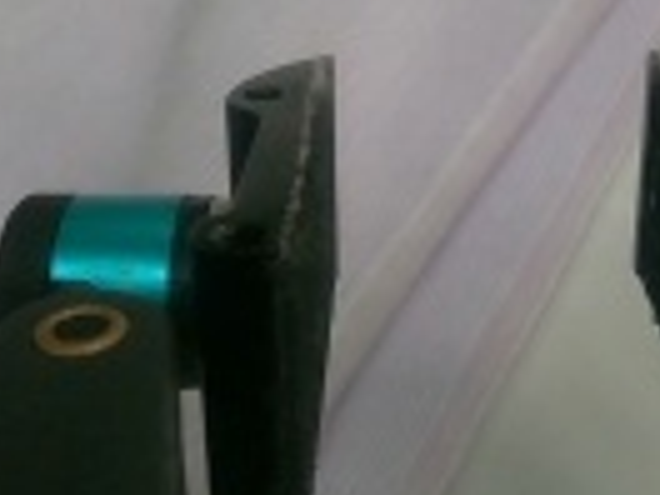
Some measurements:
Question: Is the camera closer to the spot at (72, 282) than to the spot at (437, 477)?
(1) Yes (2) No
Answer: 1

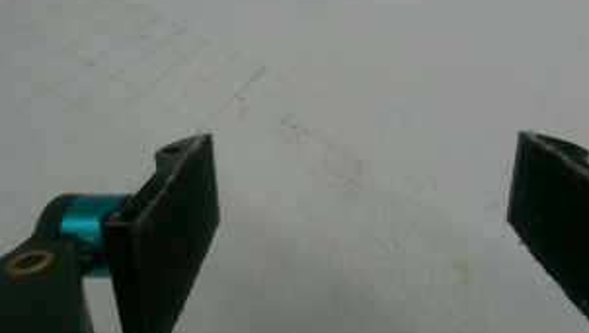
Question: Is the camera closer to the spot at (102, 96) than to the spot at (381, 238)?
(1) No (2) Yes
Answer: 1

